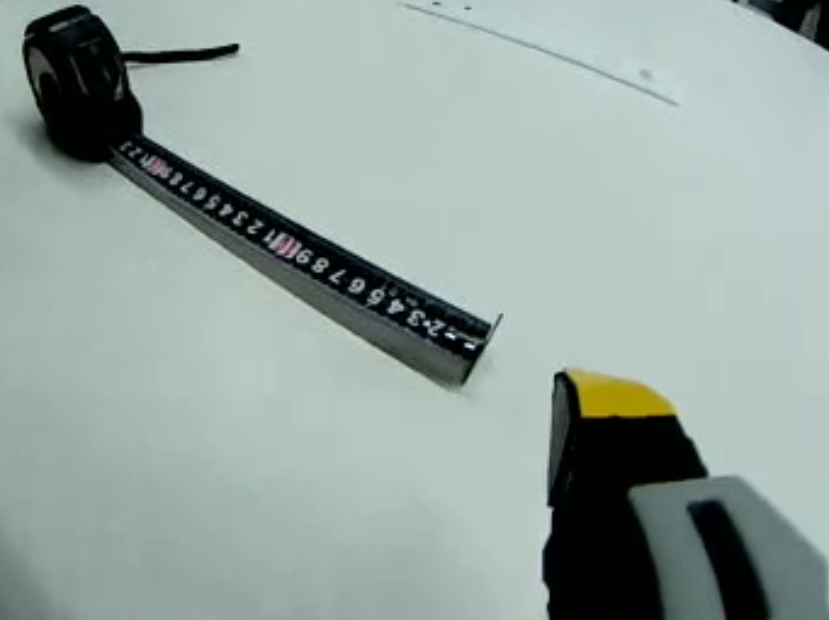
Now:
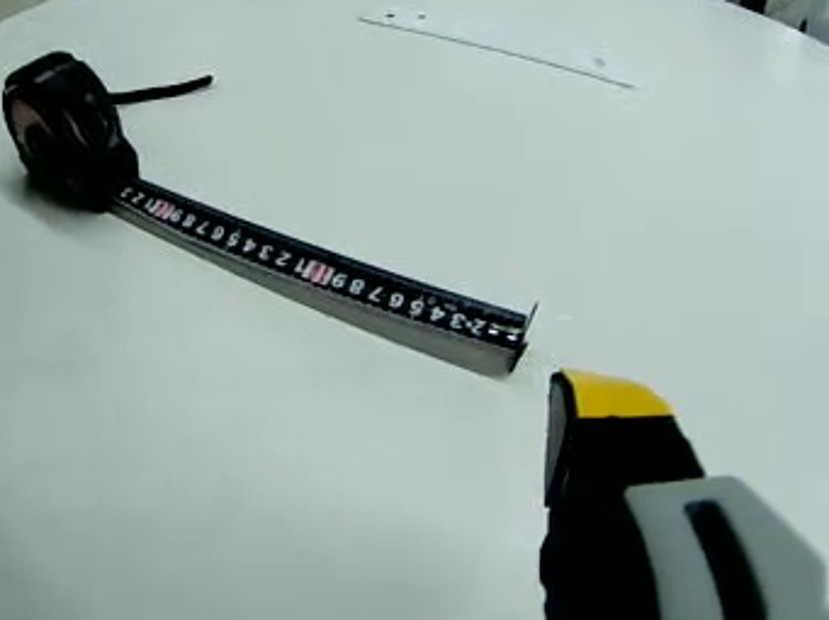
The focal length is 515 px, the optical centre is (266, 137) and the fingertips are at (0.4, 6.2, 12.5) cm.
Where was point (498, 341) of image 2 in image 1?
[452, 347]
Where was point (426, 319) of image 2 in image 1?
[383, 311]
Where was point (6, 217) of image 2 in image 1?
[10, 157]
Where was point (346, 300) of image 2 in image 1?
[309, 279]
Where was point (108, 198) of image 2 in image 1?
[107, 149]
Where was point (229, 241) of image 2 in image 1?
[208, 204]
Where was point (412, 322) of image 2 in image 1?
[369, 312]
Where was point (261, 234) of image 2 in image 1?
[238, 200]
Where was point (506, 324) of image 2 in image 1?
[467, 331]
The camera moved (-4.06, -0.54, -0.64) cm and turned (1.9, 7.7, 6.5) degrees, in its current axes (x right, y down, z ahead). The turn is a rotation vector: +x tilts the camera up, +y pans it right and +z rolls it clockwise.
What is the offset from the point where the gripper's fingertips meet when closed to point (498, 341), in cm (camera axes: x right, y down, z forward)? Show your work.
Match in image 1: (452, 347)
Lens distortion: too large to triangulate
Depth ≈ 19.0 cm
Right of the camera ≈ 9.8 cm
Down from the camera ≈ 8.6 cm
Offset = (right, down, depth) - fingertips = (9.8, 8.6, 19.0) - (0.4, 6.2, 12.5) = (9.4, 2.4, 6.5) cm
Would the fingertips close on that exact spot? no
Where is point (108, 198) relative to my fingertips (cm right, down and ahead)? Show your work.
Match in image 1: (107, 149)
Lens distortion: small
With the camera's turn undone = (107, 149) rotated by (-1.9, -7.7, -6.5) degrees = (31, 190)
Parallax in x = 31 - 108 = -77 px
Pixels from centre = 31 - 266 = -235 px
Depth = (focal length × move right - pixels from centre × move ahead) / parallax = (515 × (-4.06) - (-235) × (-0.64)) / (-77) = (-2090.9 - 150.4) / (-77) = -2241.3 / (-77) = 29.1 cm
Right of the camera ≈ -9.3 cm
Down from the camera ≈ 3.5 cm
Offset = (right, down, depth) - fingertips = (-9.3, 3.5, 29.1) - (0.4, 6.2, 12.5) = (-9.7, -2.7, 16.6) cm
Would the fingertips close on that exact spot? no
